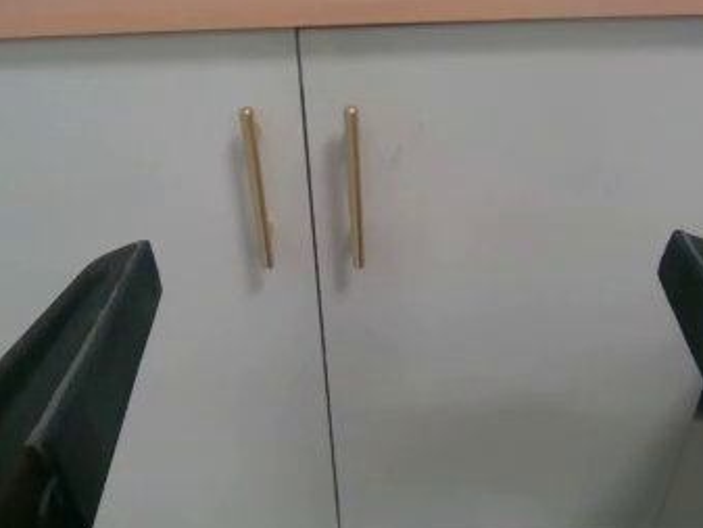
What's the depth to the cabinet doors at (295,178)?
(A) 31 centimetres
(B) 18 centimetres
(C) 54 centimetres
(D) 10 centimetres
(C) 54 centimetres
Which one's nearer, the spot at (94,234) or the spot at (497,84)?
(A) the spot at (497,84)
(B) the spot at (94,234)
(A) the spot at (497,84)
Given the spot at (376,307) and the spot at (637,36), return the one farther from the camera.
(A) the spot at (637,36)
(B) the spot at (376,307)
(B) the spot at (376,307)
